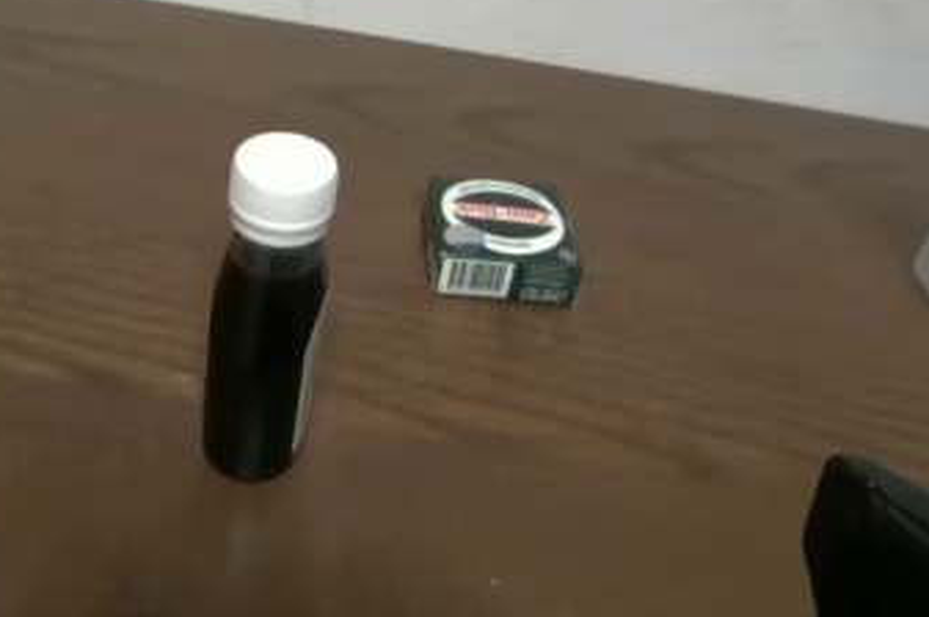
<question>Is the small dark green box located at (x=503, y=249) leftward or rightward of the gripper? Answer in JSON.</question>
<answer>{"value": "right"}</answer>
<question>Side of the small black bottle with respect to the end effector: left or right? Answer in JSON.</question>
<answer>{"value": "left"}</answer>
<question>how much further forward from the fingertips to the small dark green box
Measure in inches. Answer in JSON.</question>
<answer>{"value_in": 10.2}</answer>
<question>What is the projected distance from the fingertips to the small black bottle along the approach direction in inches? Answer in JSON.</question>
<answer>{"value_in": 5.8}</answer>
